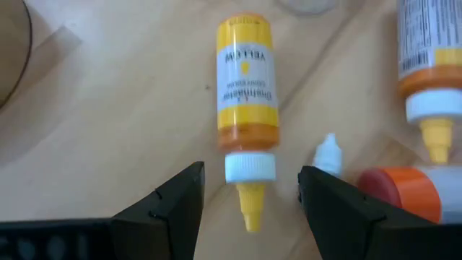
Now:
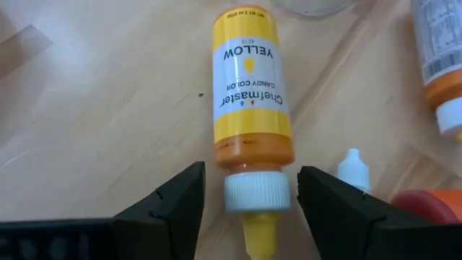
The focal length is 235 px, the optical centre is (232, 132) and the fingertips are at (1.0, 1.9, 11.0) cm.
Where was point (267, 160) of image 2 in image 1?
[258, 143]
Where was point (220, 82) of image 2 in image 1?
[222, 80]
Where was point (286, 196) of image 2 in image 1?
[273, 170]
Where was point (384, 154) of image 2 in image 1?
[358, 139]
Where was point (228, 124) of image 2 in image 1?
[228, 115]
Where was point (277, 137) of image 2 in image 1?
[266, 126]
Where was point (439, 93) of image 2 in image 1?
[408, 88]
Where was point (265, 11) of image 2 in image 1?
[261, 18]
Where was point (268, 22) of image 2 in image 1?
[263, 28]
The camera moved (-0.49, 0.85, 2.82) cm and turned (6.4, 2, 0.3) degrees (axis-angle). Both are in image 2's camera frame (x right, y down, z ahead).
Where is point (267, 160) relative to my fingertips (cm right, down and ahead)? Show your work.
Same point in image 1: (258, 143)
Lens distortion: small
Without the rotation = (258, 143) rotated by (-6.4, -2, -0.3) degrees = (250, 169)
Disparity in x = 250 - 267 = -17 px
Pixels from centre = 250 - 232 = 18 px
Depth = (focal length * move right - pixels from centre * move ahead) / disparity = (235 * (-0.49) - 18 * 2.82) / (-17) = (-115.15 - 50.76) / (-17) = -165.91 / (-17) = 9.8 cm
Right of the camera = (x - centre x) * depth / focal length = (267 - 232) * 9.8 / 235 = 1.5 cm
Down from the camera = (y - centre y) * depth / focal length = (160 - 132) * 9.8 / 235 = 1.2 cm
From the fingertips = (right, down, depth) - fingertips = (1.5, 1.2, 9.8) - (1.0, 1.9, 11.0) = (0.5, -0.7, -1.2) cm
Would the fingertips close on that exact spot? maybe
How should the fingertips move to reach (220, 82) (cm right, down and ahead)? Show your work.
Same point in image 1: (222, 80)
Lens distortion: small
Without the rotation = (222, 80) rotated by (-6.4, -2, -0.3) degrees = (214, 107)
Disparity in y = 107 - 82 = 25 px
Pixels from centre = 107 - 132 = -25 px
Depth = (focal length * move down - pixels from centre * move ahead) / disparity = (235 * 0.85 - (-25) * 2.82) / 25 = (199.75 - (-70.5)) / 25 = 270.25 / 25 = 10.8 cm
Right of the camera = (x - centre x) * depth / focal length = (220 - 232) * 10.8 / 235 = -0.6 cm
Down from the camera = (y - centre y) * depth / focal length = (82 - 132) * 10.8 / 235 = -2.3 cm
From the fingertips = (right, down, depth) - fingertips = (-0.6, -2.3, 10.8) - (1.0, 1.9, 11.0) = (-1.6, -4.2, -0.2) cm
Would the fingertips close on that exact spot? no
